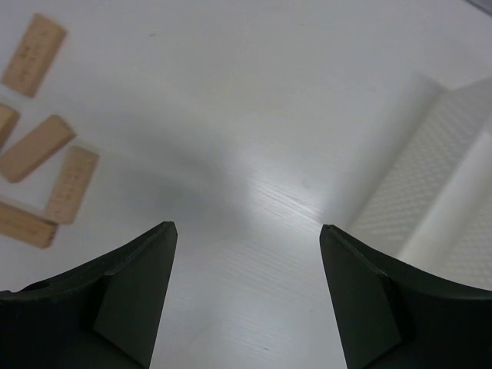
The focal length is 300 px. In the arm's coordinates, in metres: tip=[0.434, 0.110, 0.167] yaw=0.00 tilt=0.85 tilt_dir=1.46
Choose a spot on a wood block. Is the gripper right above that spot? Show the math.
Wood block: at (28, 67)
Going straight down, the gripper lands at: (227, 206)
Gap right in the picture: about -0.193 m
Gap up in the picture: about 0.140 m
Picture right, in the arm's axes = (cos(yaw), sin(yaw)) = (cos(0.00), sin(0.00)) = (1.000, 0.000)
Picture up, in the arm's axes = (-sin(yaw), cos(yaw)) = (0.000, 1.000)
Move = gap right * picture right + gap up * picture up = -0.193 * (1.000, 0.000) + 0.140 * (0.000, 1.000) = (-0.193, 0.140) m
New position = tip + move = (0.434, 0.110) + (-0.193, 0.140) = (0.241, 0.250) m
Distance to move = sqrt((-0.193)^2 + 0.140^2) = 0.238 m
Lined up (within 0.02 m)? 0.238 >= 0.02, so no
